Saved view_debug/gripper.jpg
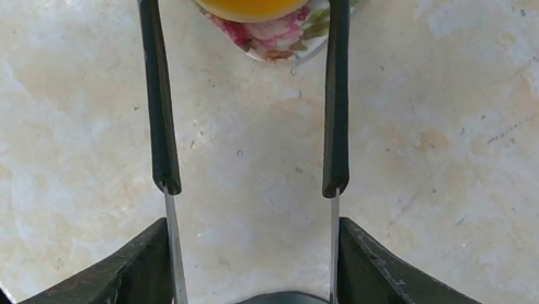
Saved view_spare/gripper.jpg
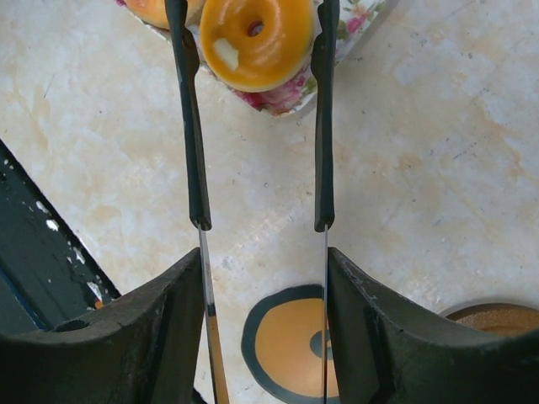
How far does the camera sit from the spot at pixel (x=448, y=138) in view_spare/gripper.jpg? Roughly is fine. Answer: around 9 inches
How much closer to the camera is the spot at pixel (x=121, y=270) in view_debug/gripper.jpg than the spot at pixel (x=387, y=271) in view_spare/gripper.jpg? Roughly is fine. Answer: 5 inches
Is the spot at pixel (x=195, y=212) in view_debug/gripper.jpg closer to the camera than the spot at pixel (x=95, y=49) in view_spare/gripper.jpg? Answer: yes
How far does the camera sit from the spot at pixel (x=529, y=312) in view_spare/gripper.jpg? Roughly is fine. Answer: around 8 inches
